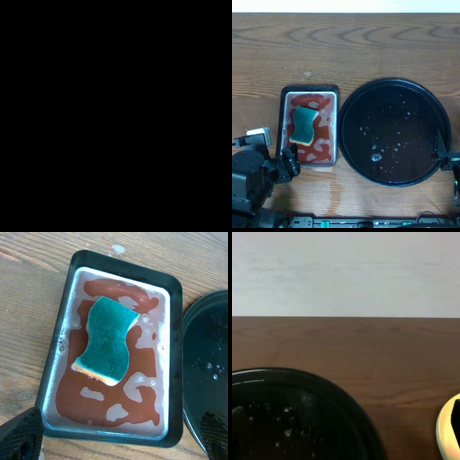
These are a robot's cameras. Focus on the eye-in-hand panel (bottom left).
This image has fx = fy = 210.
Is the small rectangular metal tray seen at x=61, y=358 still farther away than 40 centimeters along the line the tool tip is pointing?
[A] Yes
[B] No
B
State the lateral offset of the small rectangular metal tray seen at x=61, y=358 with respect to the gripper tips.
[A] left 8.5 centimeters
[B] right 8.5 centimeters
A
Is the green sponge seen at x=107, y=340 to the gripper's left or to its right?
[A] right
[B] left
B
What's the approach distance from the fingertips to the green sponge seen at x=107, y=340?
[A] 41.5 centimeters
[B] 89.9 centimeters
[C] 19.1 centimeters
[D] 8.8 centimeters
C
